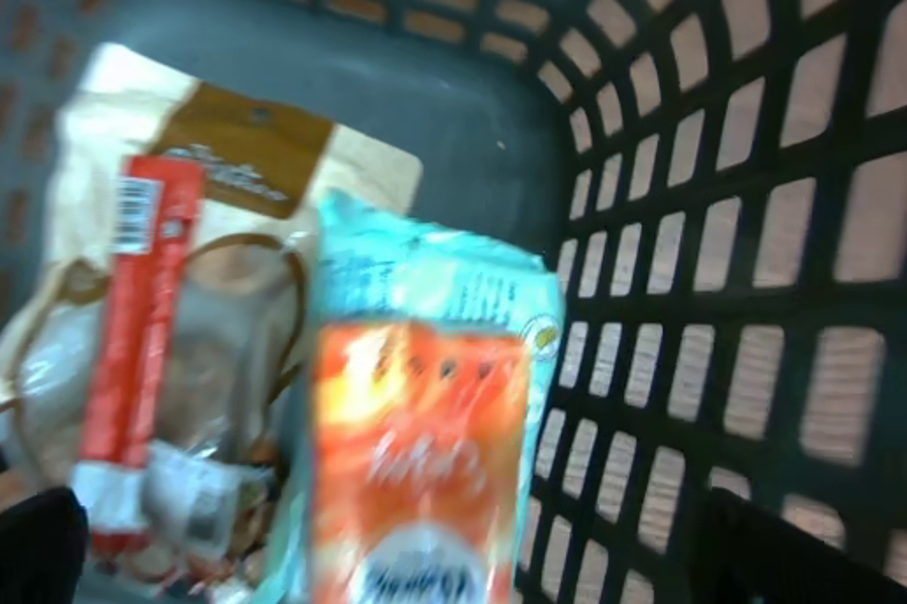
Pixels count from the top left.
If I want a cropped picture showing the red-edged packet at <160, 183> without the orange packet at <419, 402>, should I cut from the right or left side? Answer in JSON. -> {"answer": "right"}
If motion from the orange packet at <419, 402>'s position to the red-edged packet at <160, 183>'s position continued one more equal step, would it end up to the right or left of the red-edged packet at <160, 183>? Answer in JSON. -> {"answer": "left"}
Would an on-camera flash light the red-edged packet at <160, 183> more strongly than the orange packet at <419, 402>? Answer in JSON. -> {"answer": "no"}
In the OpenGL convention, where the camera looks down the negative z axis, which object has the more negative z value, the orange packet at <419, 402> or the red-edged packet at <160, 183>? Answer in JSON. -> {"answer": "the red-edged packet"}
